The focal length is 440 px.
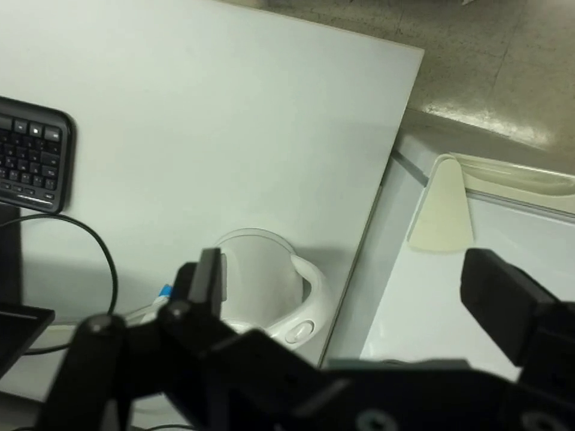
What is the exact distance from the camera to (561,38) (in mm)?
1379

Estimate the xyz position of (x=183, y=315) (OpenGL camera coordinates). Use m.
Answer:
(-0.027, -0.026, -0.111)

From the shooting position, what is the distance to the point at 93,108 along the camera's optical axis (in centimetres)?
66.3

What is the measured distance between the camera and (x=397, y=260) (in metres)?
0.584

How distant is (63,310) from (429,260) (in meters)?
0.638

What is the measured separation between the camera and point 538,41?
1383 millimetres

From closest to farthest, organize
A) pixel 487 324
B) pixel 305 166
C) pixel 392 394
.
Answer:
1. pixel 392 394
2. pixel 487 324
3. pixel 305 166

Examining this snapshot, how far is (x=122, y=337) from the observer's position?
101 mm

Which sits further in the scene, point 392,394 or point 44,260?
point 44,260

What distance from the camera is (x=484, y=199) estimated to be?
1.785ft

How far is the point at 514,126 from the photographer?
1460mm

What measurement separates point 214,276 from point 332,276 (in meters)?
0.621

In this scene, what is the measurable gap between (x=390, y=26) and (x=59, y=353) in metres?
1.261

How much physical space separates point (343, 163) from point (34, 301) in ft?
1.989

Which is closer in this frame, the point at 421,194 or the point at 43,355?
the point at 421,194

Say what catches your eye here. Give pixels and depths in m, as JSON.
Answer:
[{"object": "small fridge", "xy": [553, 245], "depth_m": 0.561}, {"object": "white kettle", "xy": [262, 287], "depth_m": 0.569}]

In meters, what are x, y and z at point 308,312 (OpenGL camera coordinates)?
(0.023, -0.111, -0.506)

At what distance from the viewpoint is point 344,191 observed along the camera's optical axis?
69.6 cm
